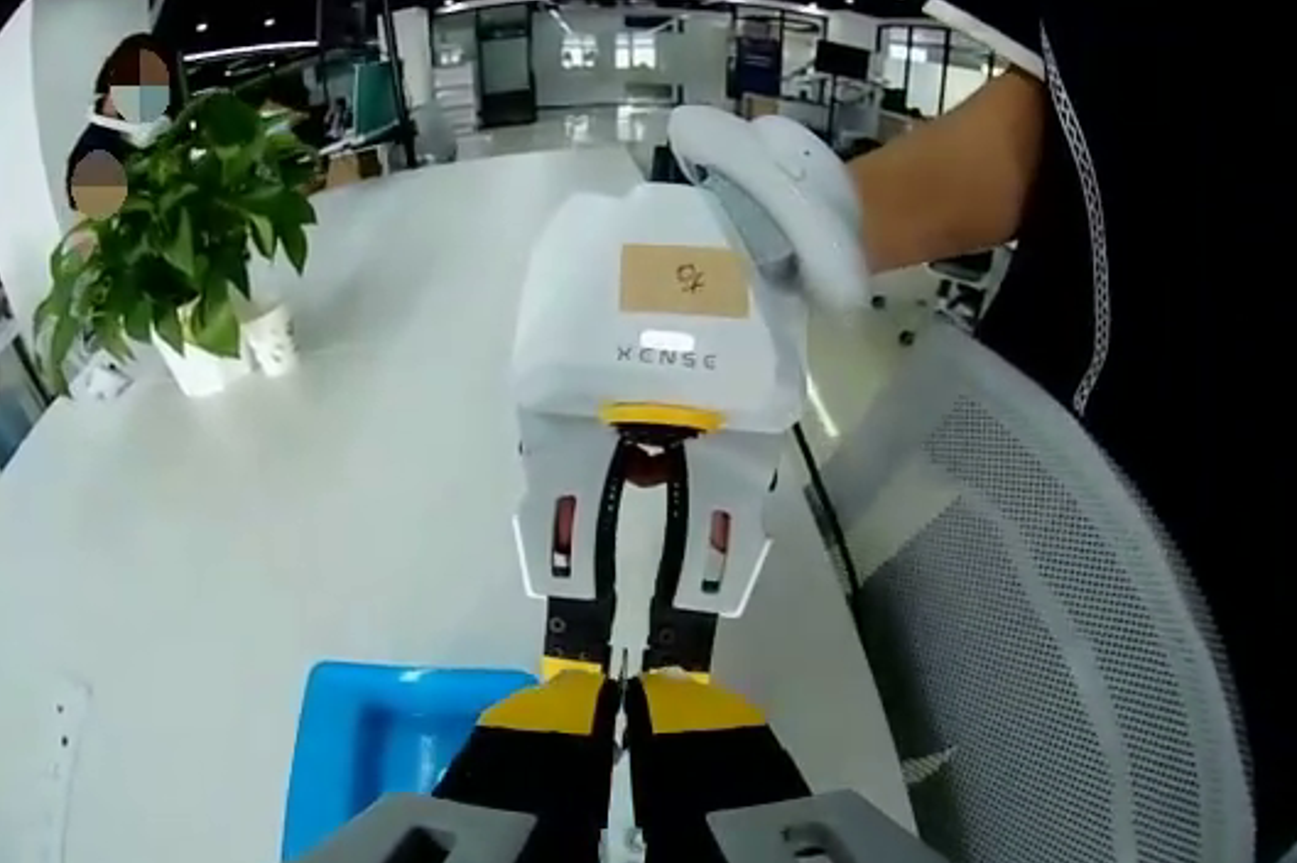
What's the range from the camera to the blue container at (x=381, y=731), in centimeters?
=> 23.3 cm
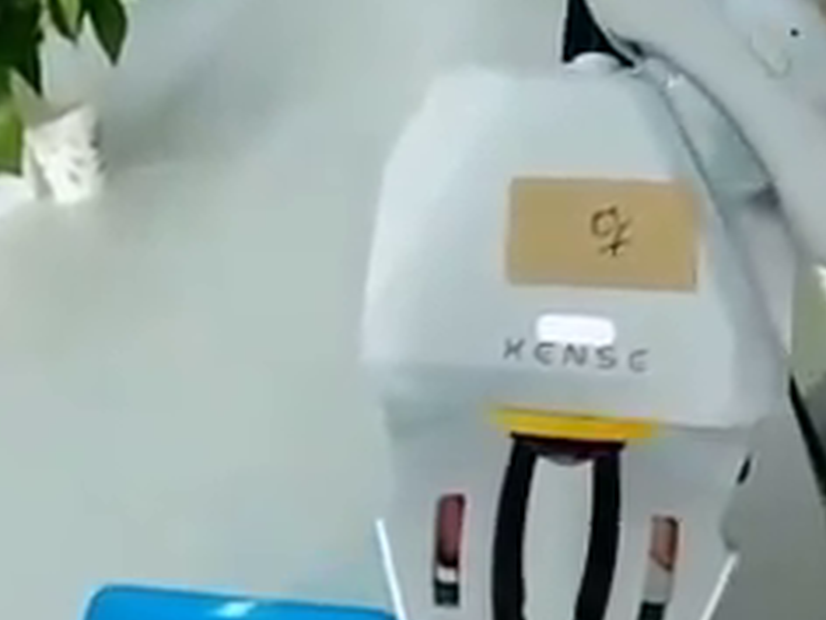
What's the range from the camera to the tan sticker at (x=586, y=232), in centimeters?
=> 9.4 cm
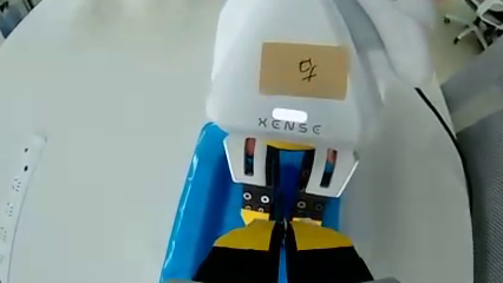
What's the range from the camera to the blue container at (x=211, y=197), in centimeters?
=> 21.8 cm
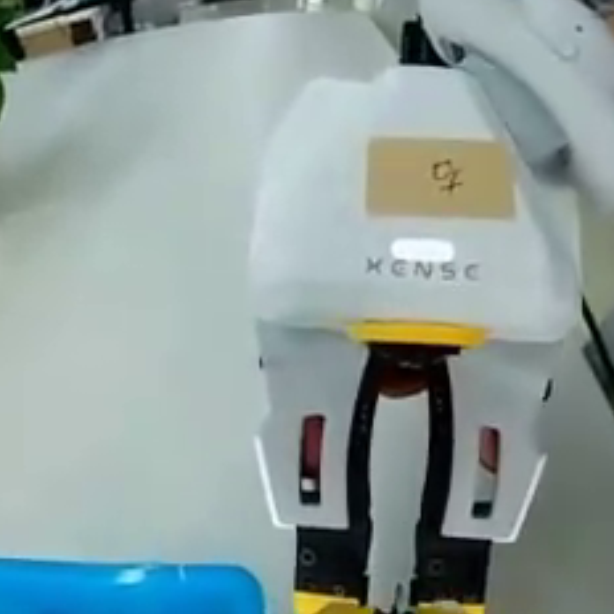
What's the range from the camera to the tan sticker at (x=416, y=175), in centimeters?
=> 9.2 cm
